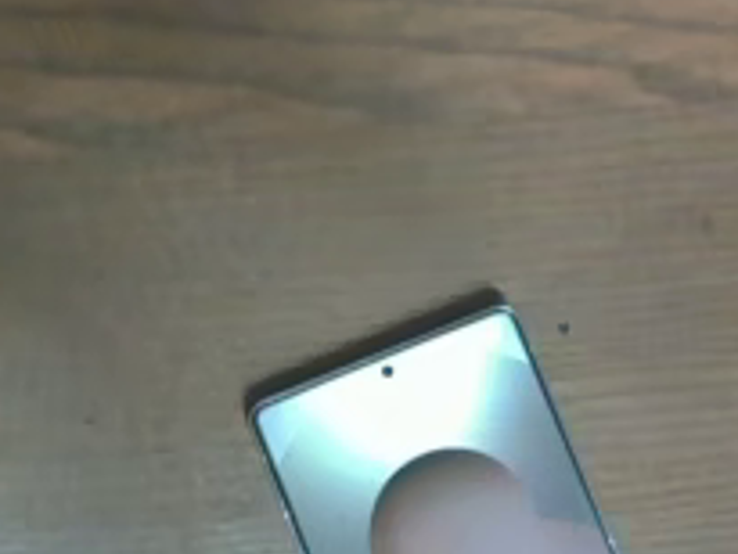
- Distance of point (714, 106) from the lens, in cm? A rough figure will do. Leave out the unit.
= 35
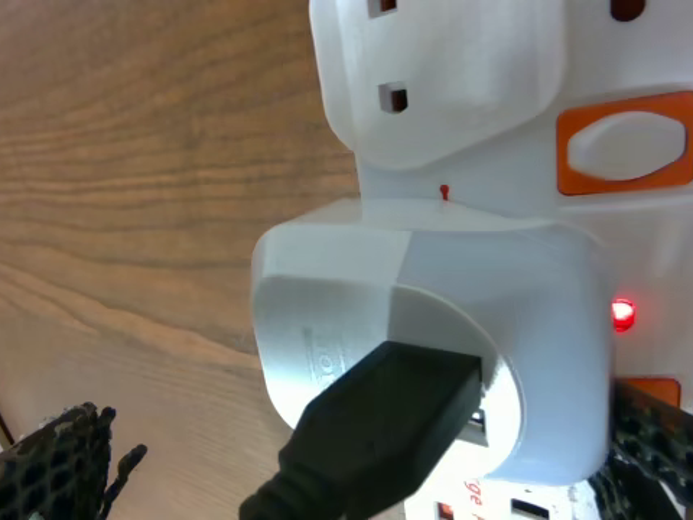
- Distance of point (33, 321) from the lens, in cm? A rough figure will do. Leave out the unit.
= 30
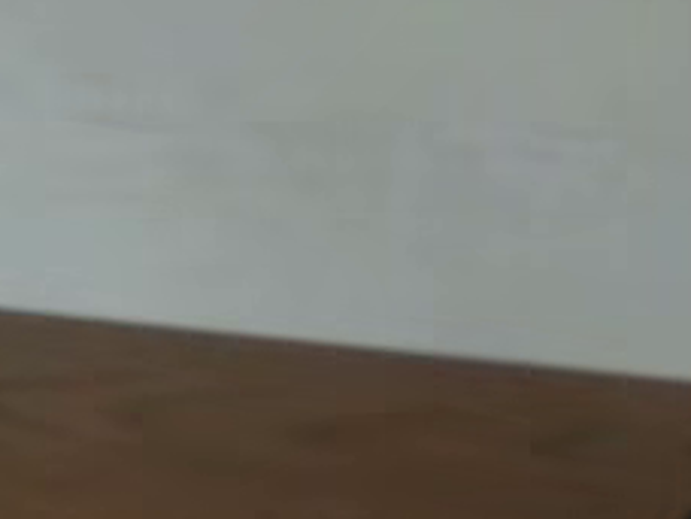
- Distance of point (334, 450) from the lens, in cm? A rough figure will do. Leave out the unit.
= 54
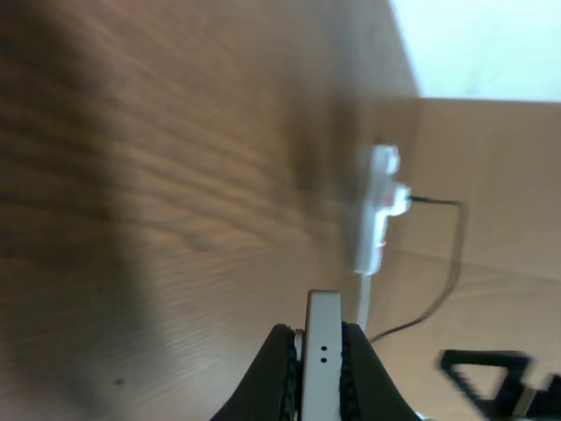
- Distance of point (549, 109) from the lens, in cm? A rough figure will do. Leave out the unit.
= 83
